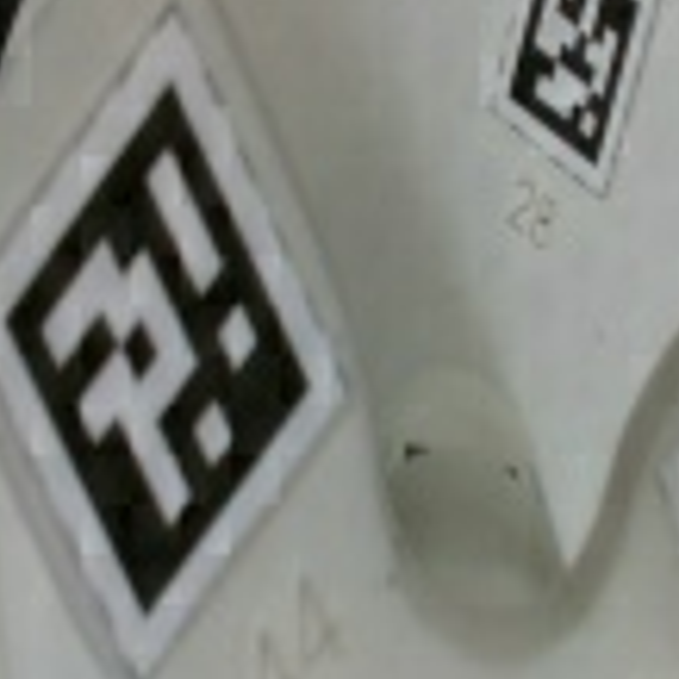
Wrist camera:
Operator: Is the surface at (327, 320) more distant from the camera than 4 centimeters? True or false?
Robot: True
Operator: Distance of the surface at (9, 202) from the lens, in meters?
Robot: 0.093 meters
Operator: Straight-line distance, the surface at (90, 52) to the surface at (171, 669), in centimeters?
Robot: 3.2 centimeters
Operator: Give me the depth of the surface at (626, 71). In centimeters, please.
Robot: 19.8 centimeters
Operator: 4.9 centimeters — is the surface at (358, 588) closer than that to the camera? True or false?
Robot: False
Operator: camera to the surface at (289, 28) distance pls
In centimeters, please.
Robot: 20.3 centimeters
